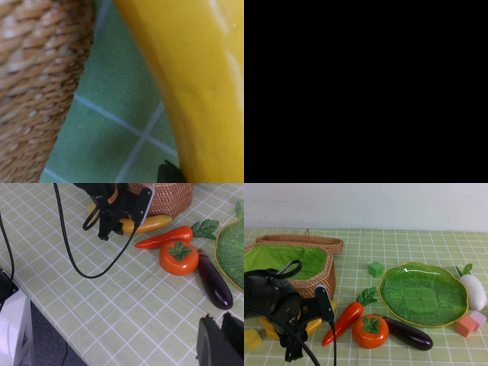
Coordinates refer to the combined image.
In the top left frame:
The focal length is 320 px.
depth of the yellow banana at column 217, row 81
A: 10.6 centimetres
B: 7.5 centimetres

B: 7.5 centimetres

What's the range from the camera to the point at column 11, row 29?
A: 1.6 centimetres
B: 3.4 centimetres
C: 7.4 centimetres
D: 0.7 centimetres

C: 7.4 centimetres

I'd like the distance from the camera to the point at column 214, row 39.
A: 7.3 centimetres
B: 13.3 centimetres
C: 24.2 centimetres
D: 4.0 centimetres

A: 7.3 centimetres

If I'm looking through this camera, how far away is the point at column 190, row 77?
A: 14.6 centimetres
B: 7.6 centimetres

B: 7.6 centimetres

